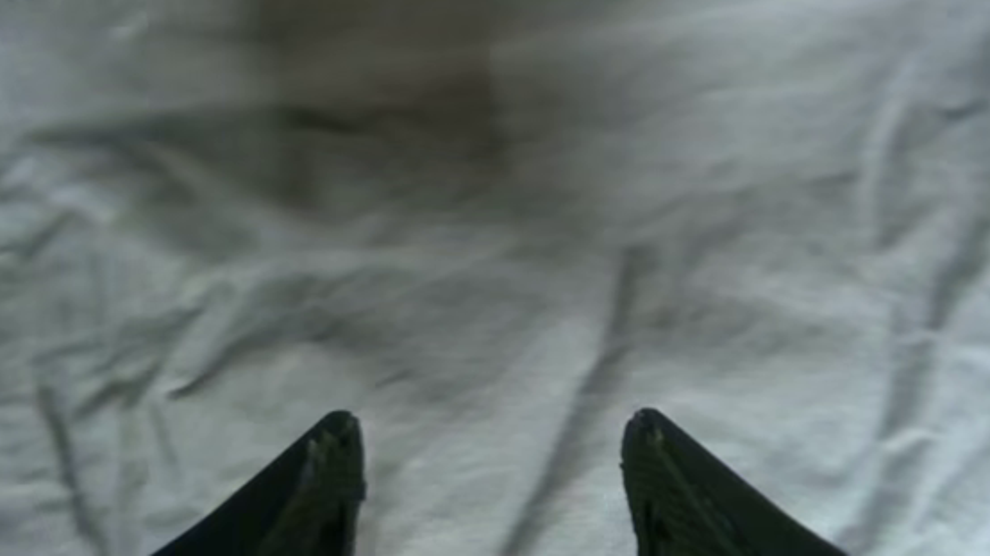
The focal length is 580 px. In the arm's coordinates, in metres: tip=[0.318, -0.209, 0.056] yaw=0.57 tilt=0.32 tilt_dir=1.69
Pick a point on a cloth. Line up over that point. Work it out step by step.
Cloth: pixel (492, 179)
Spot straight below the gripper: (456, 319)
Offset right in the image ~ 0.010 m
Offset up in the image ~ 0.039 m
Image right, in the arm's axes = (cos(yaw), sin(yaw)) = (cos(0.57), sin(0.57)) = (0.842, 0.540)
Image up, in the arm's axes = (-sin(yaw), cos(yaw)) = (-0.540, 0.842)
Move = offset right * image right + offset up * image up = 0.010 * (0.842, 0.540) + 0.039 * (-0.540, 0.842) = (-0.013, 0.038) m
Goal = tip + move = (0.318, -0.209) + (-0.013, 0.038) = (0.305, -0.171) m
Distance to move = sqrt((-0.013)**2 + 0.038**2) = 0.040 m
Lined up before the move (within 0.02 m)? 0.040 >= 0.02, so no
